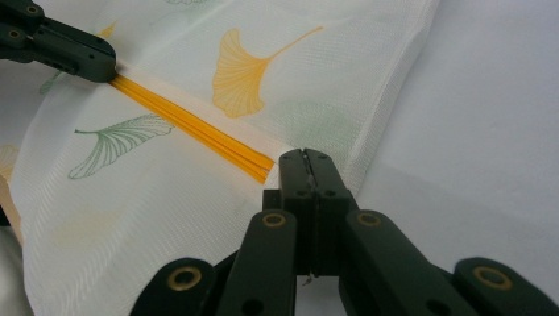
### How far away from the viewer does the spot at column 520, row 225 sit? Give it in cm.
Along the camera's viewing axis, the spot at column 520, row 225 is 8.2 cm out.

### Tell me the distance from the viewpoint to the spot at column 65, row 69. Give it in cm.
From where the picture was taken, the spot at column 65, row 69 is about 17.0 cm away.

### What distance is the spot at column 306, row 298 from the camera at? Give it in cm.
Seen from the camera, the spot at column 306, row 298 lies at a depth of 8.3 cm.

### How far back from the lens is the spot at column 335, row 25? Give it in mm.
Relative to the camera, the spot at column 335, row 25 sits at a depth of 132 mm.

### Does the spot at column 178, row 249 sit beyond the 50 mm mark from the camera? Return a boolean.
True

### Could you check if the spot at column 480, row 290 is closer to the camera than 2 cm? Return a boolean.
False

